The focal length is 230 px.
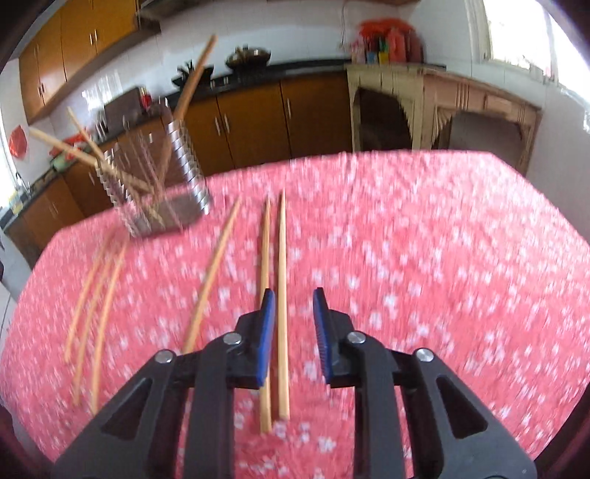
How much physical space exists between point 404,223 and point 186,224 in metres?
0.265

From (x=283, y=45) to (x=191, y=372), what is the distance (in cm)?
193.3

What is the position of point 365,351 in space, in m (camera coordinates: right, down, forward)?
(0.025, 0.038, 0.069)

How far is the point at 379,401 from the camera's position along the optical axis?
0.048m

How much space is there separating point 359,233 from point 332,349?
16.8 centimetres

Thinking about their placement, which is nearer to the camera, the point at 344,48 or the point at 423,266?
the point at 423,266

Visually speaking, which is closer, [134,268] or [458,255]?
[458,255]

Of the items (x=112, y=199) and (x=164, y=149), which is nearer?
(x=164, y=149)

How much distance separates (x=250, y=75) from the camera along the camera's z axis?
3.821ft

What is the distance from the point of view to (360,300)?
17.0 centimetres

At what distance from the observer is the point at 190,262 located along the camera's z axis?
22.6cm

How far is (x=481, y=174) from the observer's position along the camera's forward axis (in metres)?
0.301

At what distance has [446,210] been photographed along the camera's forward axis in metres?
0.236

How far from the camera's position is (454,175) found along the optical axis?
0.298 meters

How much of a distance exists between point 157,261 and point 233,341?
211mm

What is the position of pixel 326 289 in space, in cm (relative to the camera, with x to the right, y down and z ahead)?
(2.6, 4.0, 18.2)

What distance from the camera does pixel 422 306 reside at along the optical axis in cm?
15.5

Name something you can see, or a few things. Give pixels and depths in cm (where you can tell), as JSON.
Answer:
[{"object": "wire holder", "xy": [155, 192]}, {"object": "red floral tablecloth", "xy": [424, 258], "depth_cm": 18.9}]
